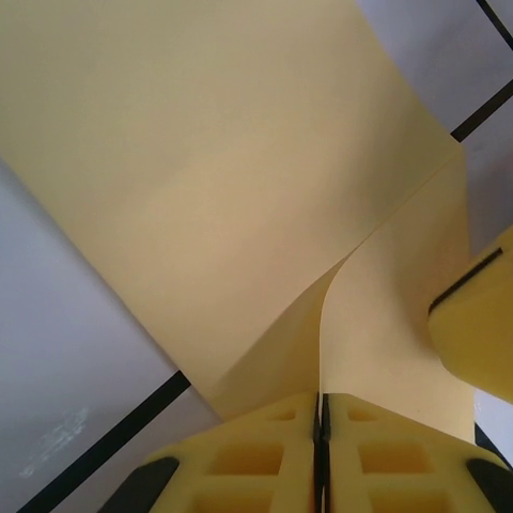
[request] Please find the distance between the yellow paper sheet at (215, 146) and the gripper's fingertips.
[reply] The yellow paper sheet at (215, 146) is 0.07 m away.
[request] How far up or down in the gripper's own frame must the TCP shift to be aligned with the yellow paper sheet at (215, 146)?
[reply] For the arm to point straight at the yellow paper sheet at (215, 146), its up/down shift in the end effector's frame is 0.05 m up.
